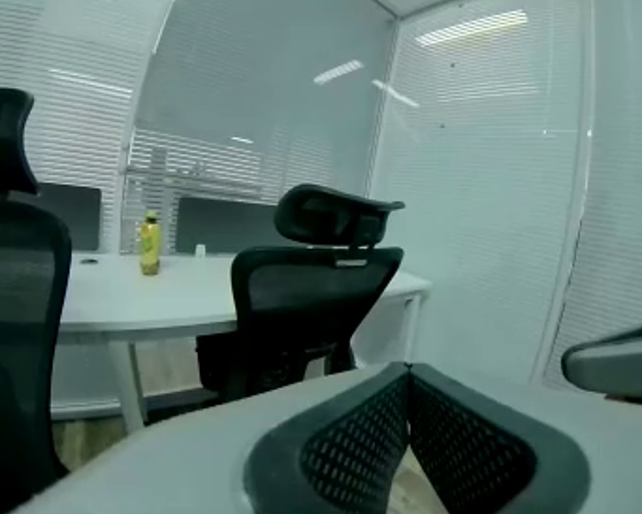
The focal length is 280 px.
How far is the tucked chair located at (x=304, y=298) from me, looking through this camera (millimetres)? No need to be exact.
Approximately 764 millimetres.
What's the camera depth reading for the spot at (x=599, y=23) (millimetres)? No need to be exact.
Approximately 557 millimetres.
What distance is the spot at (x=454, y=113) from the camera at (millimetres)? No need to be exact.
Approximately 1186 millimetres.
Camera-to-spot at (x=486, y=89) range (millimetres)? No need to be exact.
Approximately 1034 millimetres.
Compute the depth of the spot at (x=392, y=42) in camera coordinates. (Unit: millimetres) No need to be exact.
Approximately 1515 millimetres.
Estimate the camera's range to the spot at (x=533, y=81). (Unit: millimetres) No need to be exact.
Approximately 847 millimetres.
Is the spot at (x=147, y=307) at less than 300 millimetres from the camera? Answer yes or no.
No.
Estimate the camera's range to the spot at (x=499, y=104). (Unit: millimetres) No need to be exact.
Approximately 989 millimetres.
